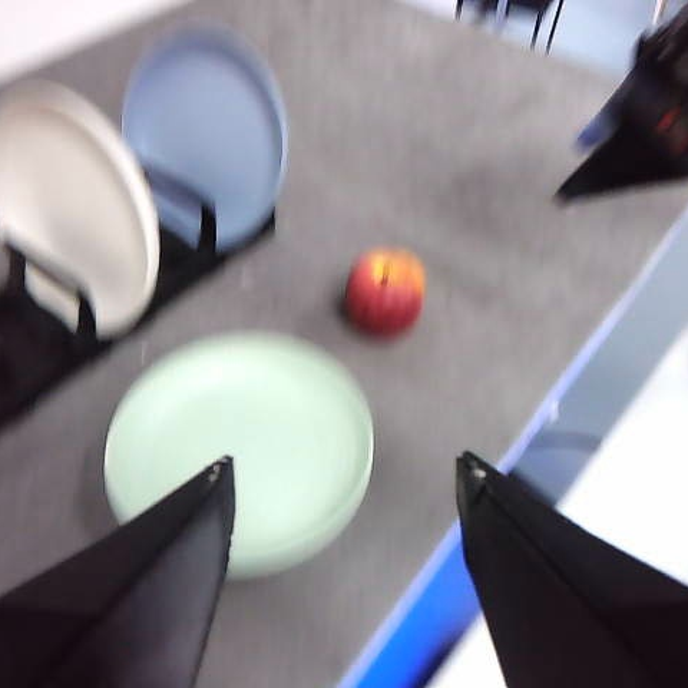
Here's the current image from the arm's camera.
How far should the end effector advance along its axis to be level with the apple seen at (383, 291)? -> 42.9 cm
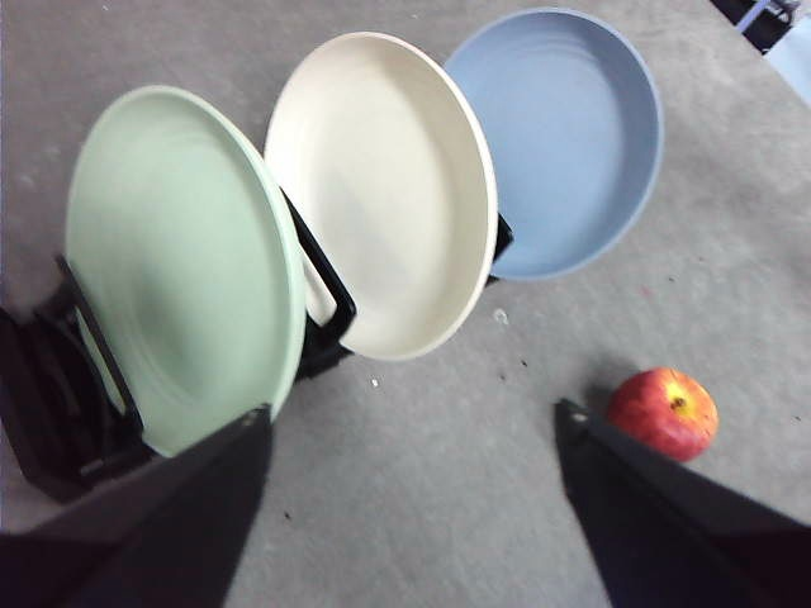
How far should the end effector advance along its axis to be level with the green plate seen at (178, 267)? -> 22.3 cm
